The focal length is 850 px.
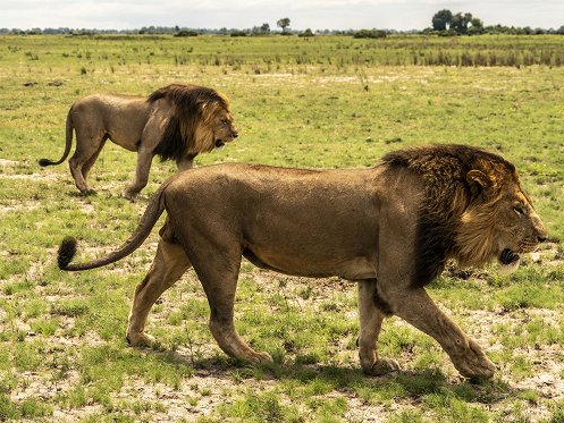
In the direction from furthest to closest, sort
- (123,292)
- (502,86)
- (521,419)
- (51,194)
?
(502,86) > (51,194) > (123,292) > (521,419)

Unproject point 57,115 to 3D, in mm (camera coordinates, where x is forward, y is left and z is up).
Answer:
(26132, 6959, 2987)

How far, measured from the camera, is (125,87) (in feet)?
111

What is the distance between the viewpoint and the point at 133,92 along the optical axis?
32330 mm

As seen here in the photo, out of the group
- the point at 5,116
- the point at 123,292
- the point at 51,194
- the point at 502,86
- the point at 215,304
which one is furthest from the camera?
the point at 502,86

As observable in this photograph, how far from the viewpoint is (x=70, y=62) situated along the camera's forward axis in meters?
47.9

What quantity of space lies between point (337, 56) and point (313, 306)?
160 ft

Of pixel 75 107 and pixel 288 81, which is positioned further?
pixel 288 81

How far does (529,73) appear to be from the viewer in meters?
42.2

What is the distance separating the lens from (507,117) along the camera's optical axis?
26.0 metres

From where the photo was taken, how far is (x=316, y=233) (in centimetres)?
725

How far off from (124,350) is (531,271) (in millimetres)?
5256

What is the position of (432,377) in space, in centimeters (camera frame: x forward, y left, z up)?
(708, -126, -139)

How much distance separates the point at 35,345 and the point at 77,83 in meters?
29.5

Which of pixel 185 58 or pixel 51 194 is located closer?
pixel 51 194

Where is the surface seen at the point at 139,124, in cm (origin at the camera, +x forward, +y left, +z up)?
(1486, 252, 154)

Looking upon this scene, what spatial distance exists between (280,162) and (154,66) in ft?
96.5

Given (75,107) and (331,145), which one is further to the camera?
(331,145)

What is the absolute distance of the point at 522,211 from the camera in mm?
7138

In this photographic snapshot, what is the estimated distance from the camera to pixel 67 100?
29893mm

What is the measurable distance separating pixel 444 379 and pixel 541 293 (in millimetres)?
2936

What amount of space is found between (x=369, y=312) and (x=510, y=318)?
224 cm

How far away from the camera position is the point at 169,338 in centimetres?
811
